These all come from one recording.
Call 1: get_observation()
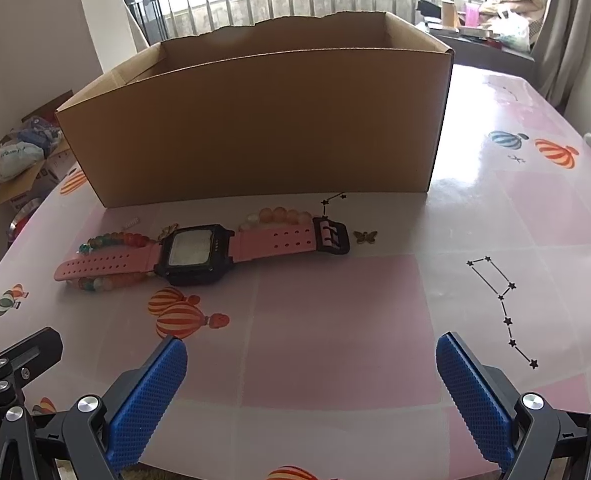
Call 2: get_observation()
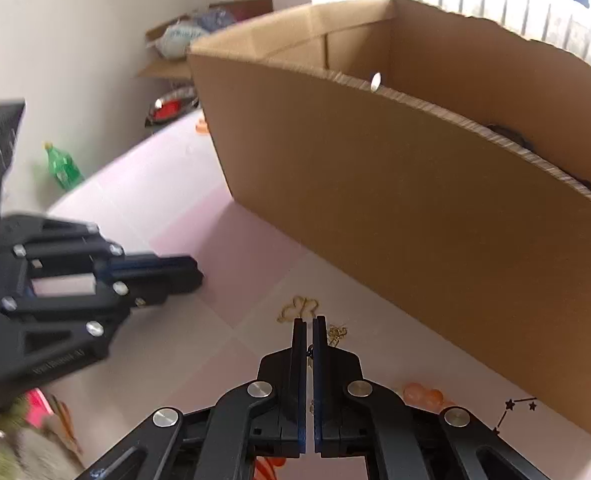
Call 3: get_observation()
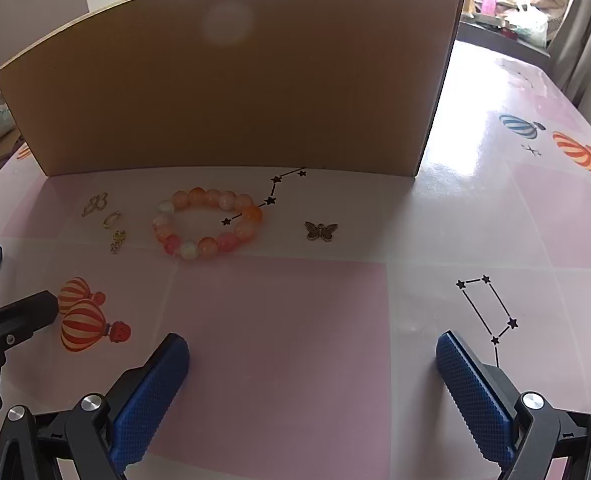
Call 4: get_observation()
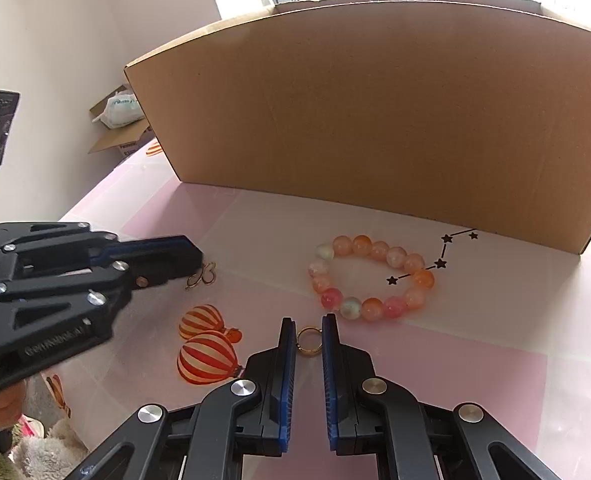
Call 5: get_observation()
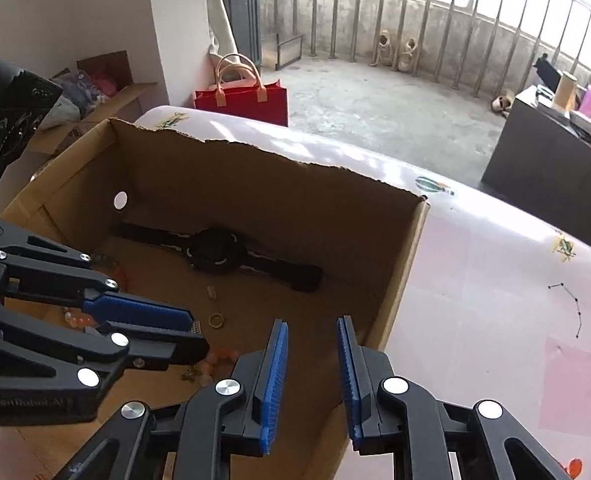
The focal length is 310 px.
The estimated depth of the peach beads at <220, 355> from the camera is 0.208 metres.
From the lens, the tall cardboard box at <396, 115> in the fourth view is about 0.112 metres away.
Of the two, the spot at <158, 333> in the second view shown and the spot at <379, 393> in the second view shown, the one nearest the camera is the spot at <379, 393> in the second view shown.
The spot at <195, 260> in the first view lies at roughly 0.189 metres from the camera.
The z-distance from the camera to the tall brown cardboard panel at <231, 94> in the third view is 0.143 metres.
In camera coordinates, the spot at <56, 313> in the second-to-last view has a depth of 0.088 metres.
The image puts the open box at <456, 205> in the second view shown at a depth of 0.085 metres.
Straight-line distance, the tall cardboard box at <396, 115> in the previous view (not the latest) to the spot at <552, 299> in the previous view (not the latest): 0.108 metres.
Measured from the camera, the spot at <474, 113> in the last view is 1.431 metres away.
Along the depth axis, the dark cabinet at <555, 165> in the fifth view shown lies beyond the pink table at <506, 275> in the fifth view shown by 0.473 metres.
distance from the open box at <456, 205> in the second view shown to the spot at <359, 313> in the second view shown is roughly 0.089 metres
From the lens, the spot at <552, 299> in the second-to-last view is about 0.100 metres away.
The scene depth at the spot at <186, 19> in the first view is 1.971 metres.
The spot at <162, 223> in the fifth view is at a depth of 0.289 metres.
